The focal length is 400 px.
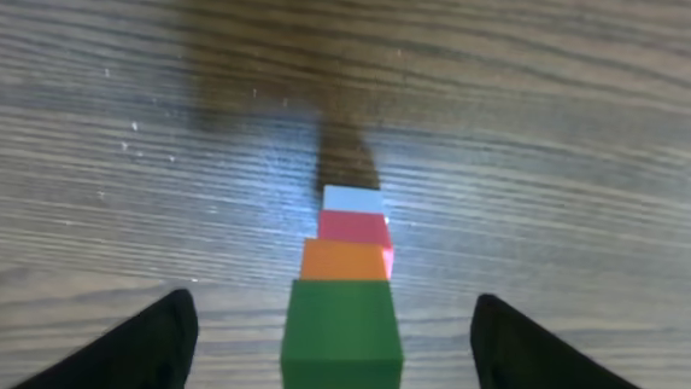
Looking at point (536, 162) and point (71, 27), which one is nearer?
point (71, 27)

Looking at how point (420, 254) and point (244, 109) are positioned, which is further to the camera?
point (420, 254)

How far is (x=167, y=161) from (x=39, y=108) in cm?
5.5

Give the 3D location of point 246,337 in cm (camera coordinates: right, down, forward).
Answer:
(-5.4, 7.7, 21.2)

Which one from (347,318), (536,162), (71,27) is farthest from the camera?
(536,162)

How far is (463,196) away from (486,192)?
10 millimetres

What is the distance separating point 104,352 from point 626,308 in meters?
0.24

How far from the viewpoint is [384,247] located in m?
0.13

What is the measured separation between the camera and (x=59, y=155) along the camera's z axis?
166 millimetres

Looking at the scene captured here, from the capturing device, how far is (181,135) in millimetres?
165

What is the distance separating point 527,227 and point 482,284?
3.6 cm

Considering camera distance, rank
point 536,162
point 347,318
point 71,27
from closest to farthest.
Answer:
point 347,318
point 71,27
point 536,162

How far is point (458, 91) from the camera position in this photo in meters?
0.16

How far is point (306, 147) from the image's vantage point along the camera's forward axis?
0.17 m

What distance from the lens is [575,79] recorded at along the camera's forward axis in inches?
6.38

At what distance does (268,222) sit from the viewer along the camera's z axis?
0.603 feet

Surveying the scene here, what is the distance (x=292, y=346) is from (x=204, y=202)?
0.11 m

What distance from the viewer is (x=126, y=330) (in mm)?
77

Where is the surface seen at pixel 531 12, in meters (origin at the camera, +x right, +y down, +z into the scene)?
(0.071, -0.069, 0.151)

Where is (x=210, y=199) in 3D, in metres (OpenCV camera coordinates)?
(-0.062, 0.002, 0.178)

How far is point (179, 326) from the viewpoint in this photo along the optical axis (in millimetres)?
90

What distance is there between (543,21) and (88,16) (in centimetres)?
17.4

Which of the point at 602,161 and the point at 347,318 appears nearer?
the point at 347,318
